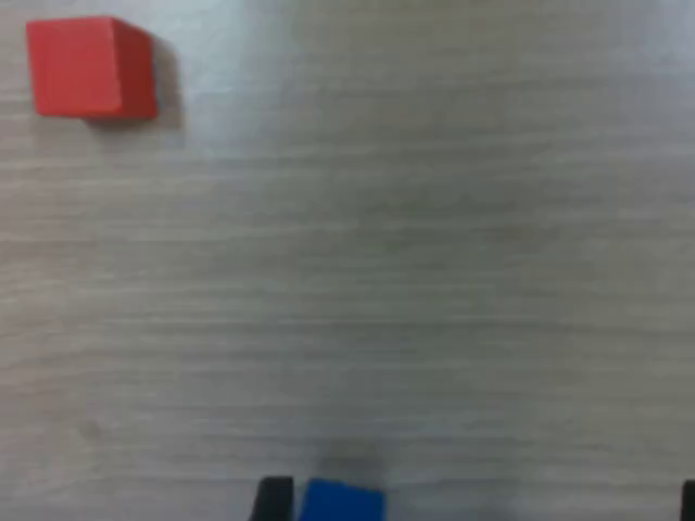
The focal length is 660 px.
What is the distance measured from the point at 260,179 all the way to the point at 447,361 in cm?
8.2

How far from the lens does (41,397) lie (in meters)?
0.227

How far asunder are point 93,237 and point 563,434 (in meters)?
0.161

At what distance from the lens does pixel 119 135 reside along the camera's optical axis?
208mm

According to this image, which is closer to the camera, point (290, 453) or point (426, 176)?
point (426, 176)

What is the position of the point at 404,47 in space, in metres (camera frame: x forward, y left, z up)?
(0.194, -0.017, 0.063)

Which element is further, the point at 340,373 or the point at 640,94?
the point at 340,373

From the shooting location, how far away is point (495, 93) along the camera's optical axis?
0.634 ft

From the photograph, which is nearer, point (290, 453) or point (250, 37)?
point (250, 37)

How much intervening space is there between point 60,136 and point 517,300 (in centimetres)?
15.1

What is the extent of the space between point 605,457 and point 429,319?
69mm

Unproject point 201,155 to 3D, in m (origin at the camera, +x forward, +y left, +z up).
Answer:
(0.206, 0.045, 0.033)

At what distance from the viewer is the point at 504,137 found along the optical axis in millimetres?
195

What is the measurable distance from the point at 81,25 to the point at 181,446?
134mm

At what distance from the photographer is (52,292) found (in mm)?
220

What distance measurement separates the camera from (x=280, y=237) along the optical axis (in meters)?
0.208

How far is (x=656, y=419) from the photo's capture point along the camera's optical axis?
0.204 meters

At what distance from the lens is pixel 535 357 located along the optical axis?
0.672ft

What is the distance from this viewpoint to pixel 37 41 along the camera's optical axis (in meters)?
0.180

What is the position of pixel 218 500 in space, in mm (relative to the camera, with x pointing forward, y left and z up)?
(226, 43, -81)
